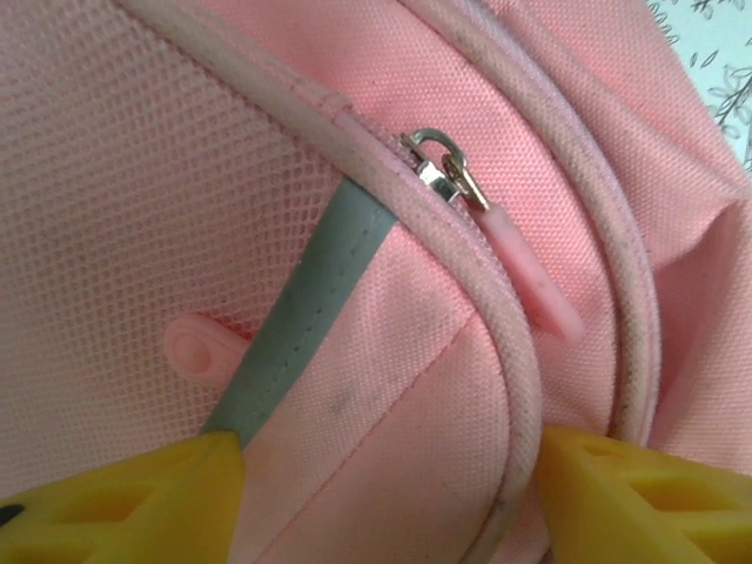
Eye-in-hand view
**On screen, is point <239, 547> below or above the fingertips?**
Below

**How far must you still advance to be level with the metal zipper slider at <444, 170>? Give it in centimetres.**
0.6 cm

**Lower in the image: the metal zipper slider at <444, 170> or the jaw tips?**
The jaw tips

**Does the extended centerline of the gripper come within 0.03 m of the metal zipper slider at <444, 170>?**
No

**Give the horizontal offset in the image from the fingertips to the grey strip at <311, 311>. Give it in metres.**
0.013 m to the left

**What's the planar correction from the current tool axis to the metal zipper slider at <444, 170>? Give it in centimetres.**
0.9 cm to the right; 5.6 cm up

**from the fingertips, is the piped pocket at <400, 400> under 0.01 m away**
No

